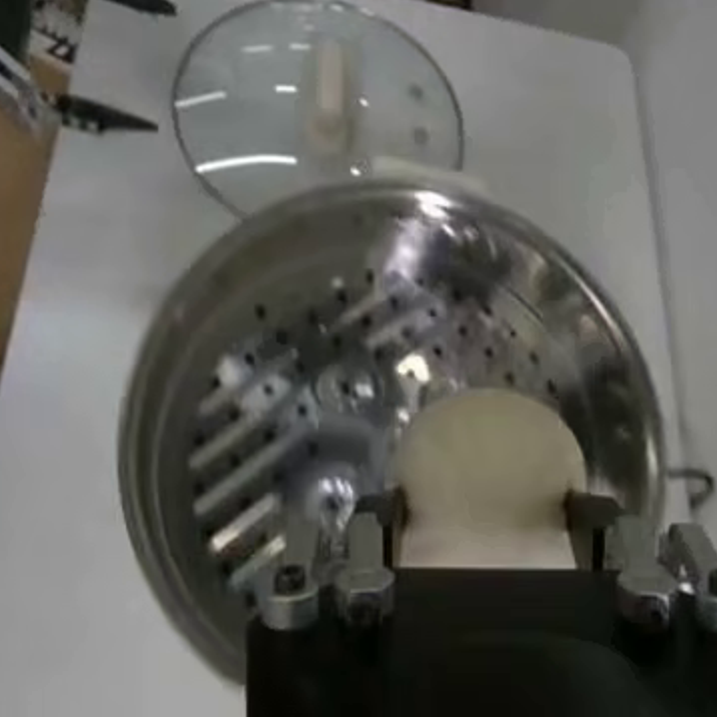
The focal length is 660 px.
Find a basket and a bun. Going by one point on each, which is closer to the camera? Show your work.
Basket: pixel (289, 441), depth ≈ 39.8 cm
Bun: pixel (487, 479), depth ≈ 22.3 cm
Depths: 22.3 < 39.8
Closer to the camera: bun
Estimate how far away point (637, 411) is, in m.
0.385
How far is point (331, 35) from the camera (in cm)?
67.5
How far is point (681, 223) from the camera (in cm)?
68.6
